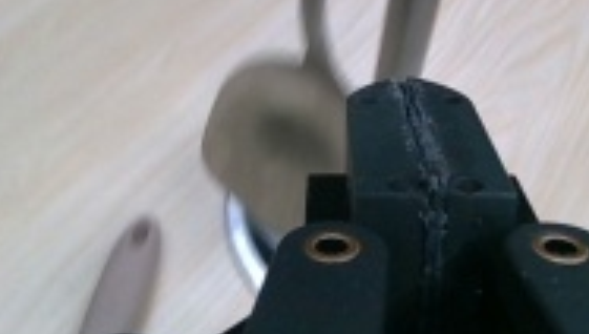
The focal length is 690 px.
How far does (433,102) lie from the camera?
11.3cm

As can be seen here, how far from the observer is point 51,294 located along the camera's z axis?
0.336 meters

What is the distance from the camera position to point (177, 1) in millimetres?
438

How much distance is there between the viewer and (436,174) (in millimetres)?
85

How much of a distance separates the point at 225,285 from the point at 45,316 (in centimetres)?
8.2

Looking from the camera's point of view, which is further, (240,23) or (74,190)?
(240,23)

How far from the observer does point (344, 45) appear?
0.424 metres

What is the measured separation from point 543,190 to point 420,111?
0.289m

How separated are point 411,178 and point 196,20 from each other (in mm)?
367

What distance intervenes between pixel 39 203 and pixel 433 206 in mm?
316

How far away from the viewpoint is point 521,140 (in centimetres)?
38.9

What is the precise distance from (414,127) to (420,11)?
5.70 inches

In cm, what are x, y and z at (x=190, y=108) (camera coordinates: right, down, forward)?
(-5.9, -3.4, 39.5)

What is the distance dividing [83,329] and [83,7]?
0.688ft

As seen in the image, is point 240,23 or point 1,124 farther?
point 240,23

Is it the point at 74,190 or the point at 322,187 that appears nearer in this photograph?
the point at 322,187

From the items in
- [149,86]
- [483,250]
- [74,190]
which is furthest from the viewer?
[149,86]

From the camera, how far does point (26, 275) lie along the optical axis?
0.341 m

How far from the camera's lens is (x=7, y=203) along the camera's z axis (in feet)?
1.185

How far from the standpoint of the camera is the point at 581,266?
7.0 cm

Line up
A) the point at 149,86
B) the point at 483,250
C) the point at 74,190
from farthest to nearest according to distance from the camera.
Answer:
the point at 149,86 > the point at 74,190 > the point at 483,250

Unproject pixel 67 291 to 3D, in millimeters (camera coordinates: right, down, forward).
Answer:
(-105, 57, 337)

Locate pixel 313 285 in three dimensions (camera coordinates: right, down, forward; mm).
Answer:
(2, 11, 68)
